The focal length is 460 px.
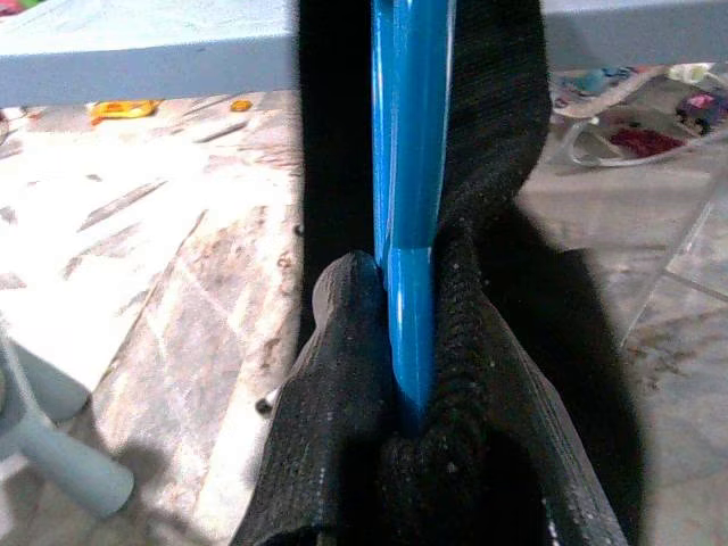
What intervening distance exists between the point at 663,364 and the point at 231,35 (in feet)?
3.277

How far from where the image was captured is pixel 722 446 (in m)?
0.813

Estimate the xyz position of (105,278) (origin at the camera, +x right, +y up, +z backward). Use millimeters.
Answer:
(-679, -23, -1219)

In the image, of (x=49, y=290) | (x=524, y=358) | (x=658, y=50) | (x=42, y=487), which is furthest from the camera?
(x=49, y=290)

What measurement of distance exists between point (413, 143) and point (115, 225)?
1.532 m

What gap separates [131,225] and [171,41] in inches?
47.83

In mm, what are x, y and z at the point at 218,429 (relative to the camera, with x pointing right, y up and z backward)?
(-276, -309, -893)

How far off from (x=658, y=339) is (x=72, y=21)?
1.105m

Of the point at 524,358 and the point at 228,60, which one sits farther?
the point at 228,60

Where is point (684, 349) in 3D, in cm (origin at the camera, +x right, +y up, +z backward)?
(66.8, -16.6, -95.2)

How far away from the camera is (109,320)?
110.8 cm

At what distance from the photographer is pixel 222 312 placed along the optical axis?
1099 mm

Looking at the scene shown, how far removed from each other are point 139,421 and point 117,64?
2.584 ft

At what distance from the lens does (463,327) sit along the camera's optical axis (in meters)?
0.063

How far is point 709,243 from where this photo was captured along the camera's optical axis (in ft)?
3.840

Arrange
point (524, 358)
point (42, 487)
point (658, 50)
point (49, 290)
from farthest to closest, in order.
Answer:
point (49, 290), point (42, 487), point (658, 50), point (524, 358)

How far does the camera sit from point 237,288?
115.1 centimetres

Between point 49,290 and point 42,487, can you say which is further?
point 49,290

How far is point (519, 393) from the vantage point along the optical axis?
6.0 cm

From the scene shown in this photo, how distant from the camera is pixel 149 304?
3.721ft

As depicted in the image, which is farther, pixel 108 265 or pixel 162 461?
pixel 108 265

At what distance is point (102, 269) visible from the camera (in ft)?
4.093

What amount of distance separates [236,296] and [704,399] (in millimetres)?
1010
